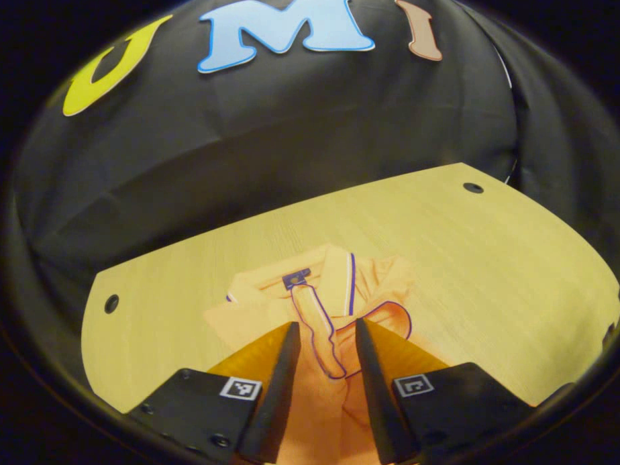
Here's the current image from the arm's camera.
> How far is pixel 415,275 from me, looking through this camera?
Estimated at 271 mm.
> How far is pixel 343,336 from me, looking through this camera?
Estimated at 203 mm.
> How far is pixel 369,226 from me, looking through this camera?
Estimated at 388 mm.
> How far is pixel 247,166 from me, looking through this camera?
Estimated at 438 mm.
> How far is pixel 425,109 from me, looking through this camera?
Estimated at 447 mm.
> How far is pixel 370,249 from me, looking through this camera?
Estimated at 337 mm.
